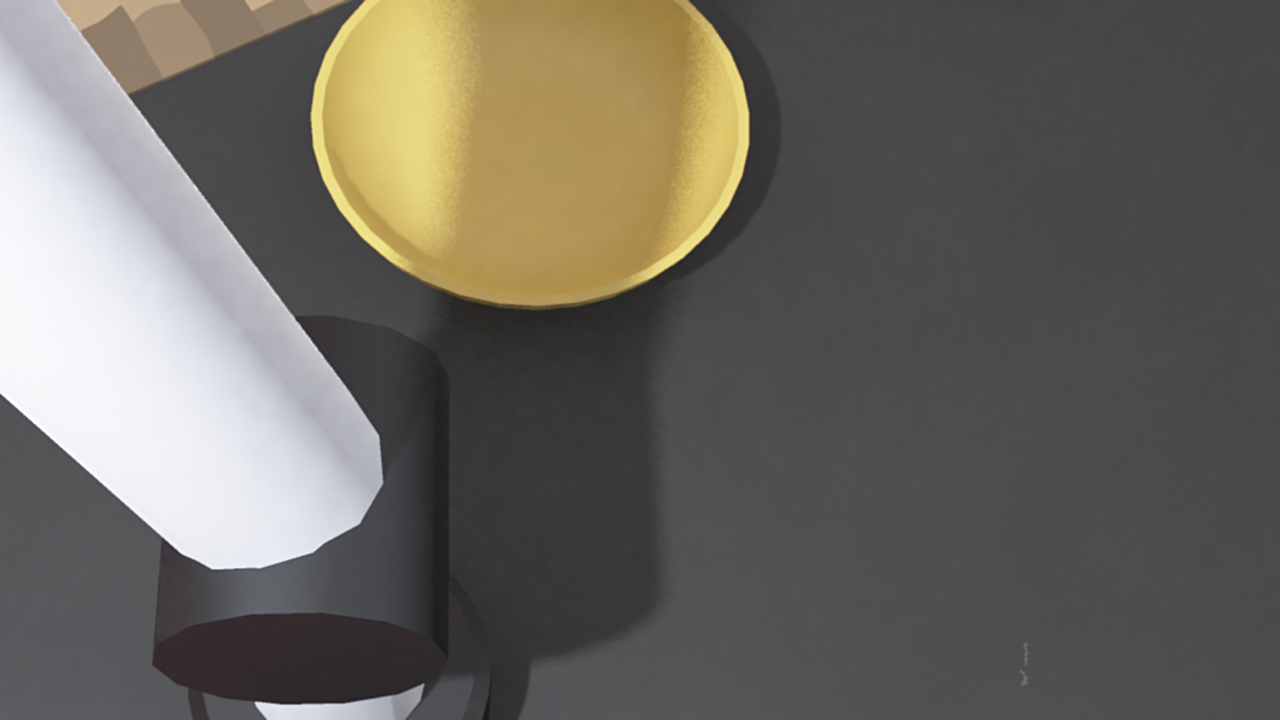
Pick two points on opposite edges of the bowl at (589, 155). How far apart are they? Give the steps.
True size ≈ 12.3 cm
Opposite edges: (316, 155), (745, 155)
Size in the image = 745 - 316 = 429 px
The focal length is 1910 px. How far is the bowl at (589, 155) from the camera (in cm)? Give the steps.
Depth = focal length * true size / size in the image = 1910 * 12.3 / 429 = 54.8 cm
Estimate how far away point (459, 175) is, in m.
0.576
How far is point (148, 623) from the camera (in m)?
0.509
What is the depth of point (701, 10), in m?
0.616
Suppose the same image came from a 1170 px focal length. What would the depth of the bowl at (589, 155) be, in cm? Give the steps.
Depth = focal length * true size / size in the image = 1170 * 12.3 / 429 = 33.5 cm
